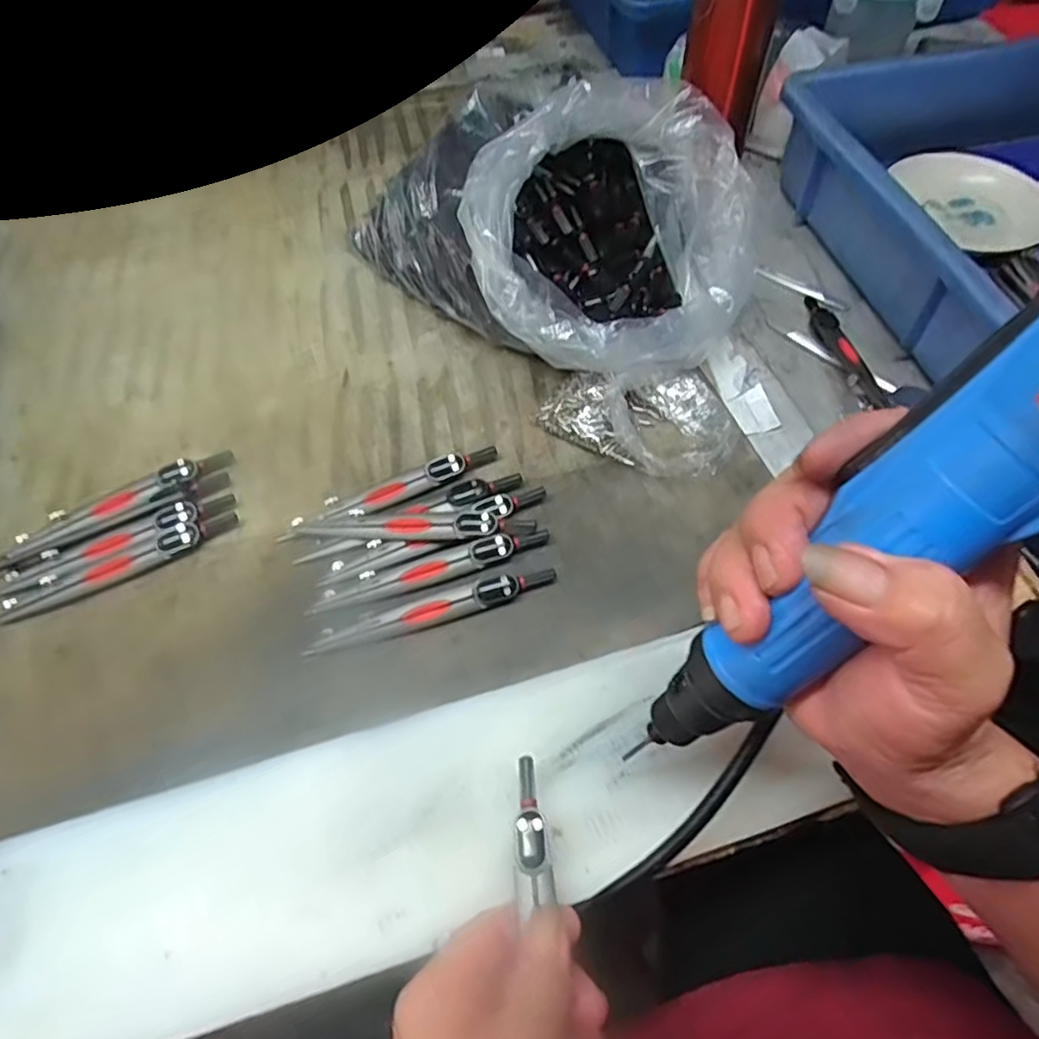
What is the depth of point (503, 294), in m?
0.380
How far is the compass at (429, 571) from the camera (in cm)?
35.3
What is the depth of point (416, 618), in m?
0.336
